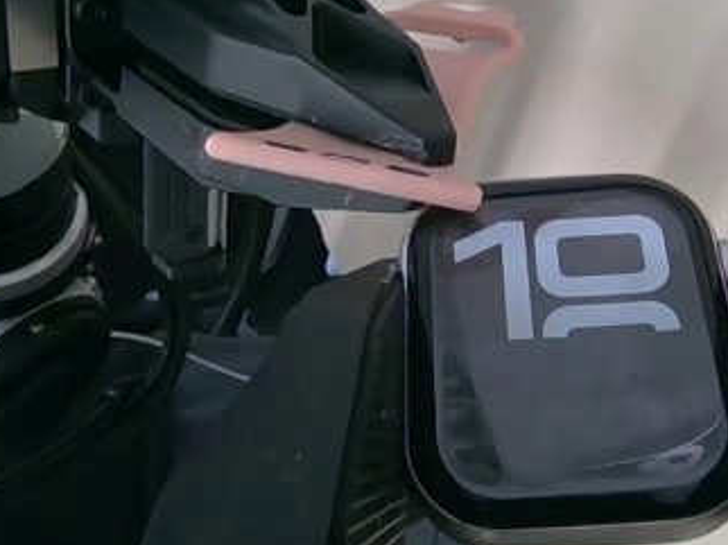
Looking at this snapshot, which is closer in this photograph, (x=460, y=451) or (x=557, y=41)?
(x=460, y=451)

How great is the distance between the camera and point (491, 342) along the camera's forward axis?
0.308 feet

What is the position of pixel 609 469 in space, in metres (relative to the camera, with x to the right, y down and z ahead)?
(0.024, 0.019, 0.085)

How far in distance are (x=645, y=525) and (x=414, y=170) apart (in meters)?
0.048

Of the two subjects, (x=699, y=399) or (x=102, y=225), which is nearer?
(x=699, y=399)

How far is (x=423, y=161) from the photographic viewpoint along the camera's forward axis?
0.365 feet

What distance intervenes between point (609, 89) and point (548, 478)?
0.146 metres

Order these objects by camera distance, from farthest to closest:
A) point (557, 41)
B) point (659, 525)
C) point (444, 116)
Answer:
1. point (557, 41)
2. point (444, 116)
3. point (659, 525)

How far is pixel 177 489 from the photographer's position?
0.067 m

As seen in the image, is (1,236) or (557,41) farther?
(1,236)

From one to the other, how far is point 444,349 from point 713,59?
119 mm

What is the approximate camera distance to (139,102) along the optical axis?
0.440ft

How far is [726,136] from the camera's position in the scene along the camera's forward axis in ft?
0.564

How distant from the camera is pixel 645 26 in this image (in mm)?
200

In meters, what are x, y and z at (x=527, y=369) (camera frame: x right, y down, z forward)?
(0.017, 0.010, 0.092)

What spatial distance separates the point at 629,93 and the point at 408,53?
10.0cm

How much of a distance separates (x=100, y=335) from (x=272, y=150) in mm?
265

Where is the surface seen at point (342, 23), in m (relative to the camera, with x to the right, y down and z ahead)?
(-0.003, -0.033, 0.118)

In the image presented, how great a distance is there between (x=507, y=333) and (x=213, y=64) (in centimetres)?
5.4

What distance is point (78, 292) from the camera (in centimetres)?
35.3

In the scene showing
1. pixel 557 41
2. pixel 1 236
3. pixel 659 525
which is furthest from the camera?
pixel 1 236

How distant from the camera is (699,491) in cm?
8.2

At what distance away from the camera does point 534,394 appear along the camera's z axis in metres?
0.090
